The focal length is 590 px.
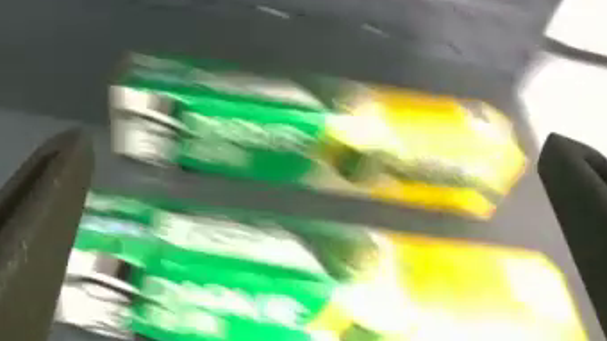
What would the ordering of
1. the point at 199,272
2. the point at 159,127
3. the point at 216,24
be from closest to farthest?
the point at 199,272
the point at 159,127
the point at 216,24

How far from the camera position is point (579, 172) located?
112 mm

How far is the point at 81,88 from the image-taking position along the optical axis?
1.102 ft

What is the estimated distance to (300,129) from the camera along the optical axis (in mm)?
288

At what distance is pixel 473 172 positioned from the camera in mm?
318

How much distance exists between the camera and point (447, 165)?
0.312 metres

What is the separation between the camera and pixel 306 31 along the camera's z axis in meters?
0.423

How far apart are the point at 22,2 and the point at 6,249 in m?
0.351

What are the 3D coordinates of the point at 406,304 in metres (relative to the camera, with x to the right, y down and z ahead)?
(0.038, 0.050, 0.221)

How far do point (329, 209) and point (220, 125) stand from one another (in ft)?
0.238

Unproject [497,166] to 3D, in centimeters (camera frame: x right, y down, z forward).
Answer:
(10.4, -0.2, 31.9)

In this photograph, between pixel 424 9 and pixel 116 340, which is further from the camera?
pixel 424 9

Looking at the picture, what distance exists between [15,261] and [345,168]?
229 millimetres

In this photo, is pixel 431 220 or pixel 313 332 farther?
pixel 431 220

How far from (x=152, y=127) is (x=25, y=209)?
18.7 cm

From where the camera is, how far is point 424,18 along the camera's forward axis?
41.5 cm

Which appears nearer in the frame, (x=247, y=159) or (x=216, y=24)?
(x=247, y=159)

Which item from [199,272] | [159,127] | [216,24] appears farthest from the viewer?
[216,24]

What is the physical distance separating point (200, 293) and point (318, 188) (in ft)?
0.386

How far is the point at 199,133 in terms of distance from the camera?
28.6 centimetres

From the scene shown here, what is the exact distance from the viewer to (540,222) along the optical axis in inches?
13.26

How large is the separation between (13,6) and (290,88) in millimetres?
217

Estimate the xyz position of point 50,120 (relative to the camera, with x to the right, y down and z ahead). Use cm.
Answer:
(-13.7, -2.7, 31.3)
